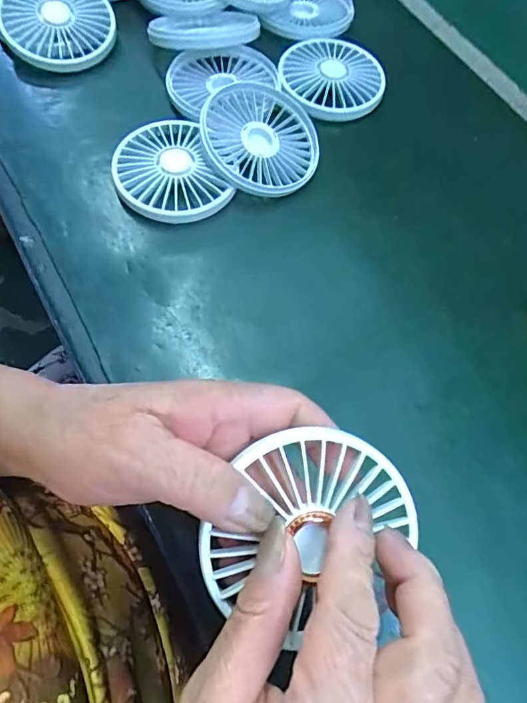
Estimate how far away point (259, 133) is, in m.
0.351
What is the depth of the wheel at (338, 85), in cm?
40.8
